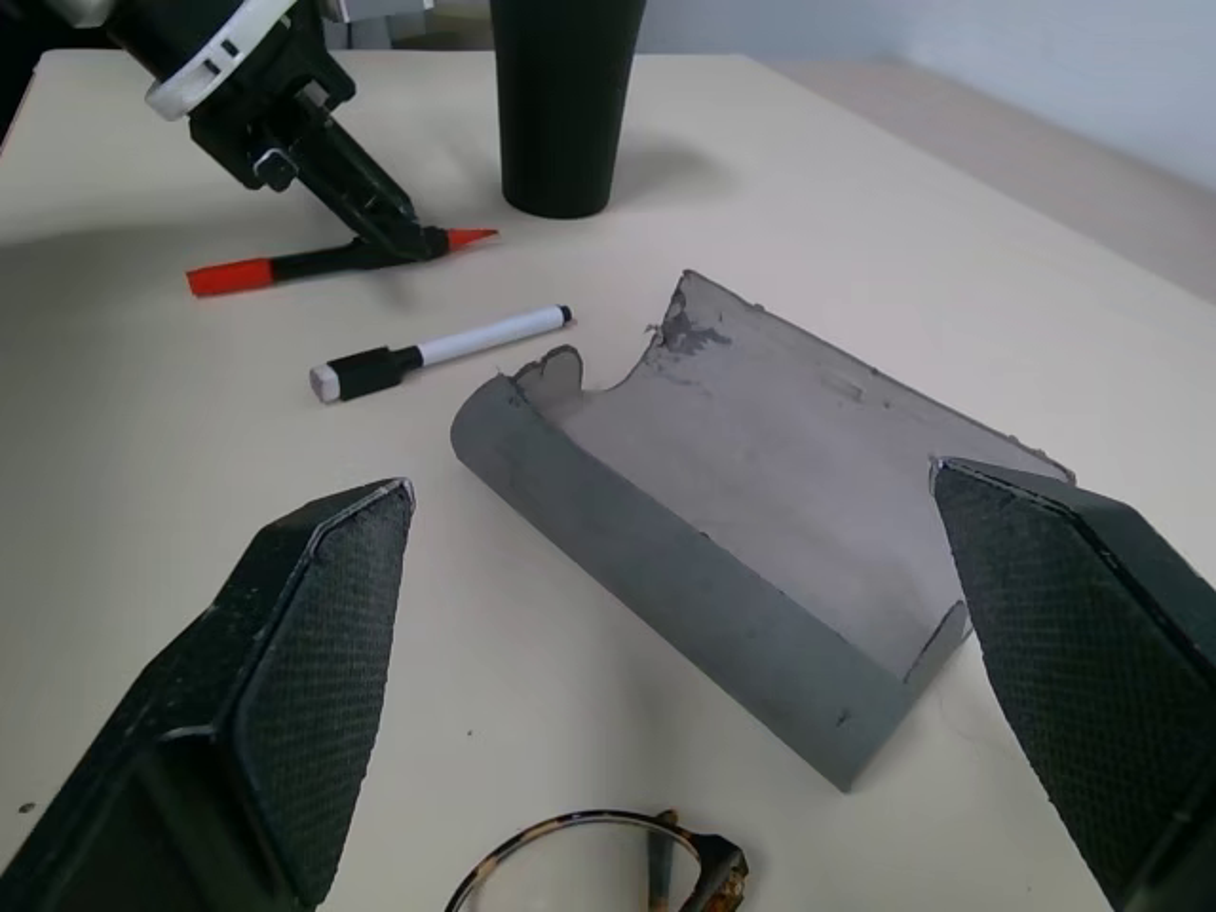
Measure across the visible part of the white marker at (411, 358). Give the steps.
Actual size: about 11.0 cm
Edges: (312, 389), (571, 311)
Size in the image = sqrt((571 - 312)^2 + (389 - 311)^2) = 270 px
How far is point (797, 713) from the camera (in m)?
0.178
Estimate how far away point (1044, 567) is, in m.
0.077
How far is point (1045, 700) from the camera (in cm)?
7.6
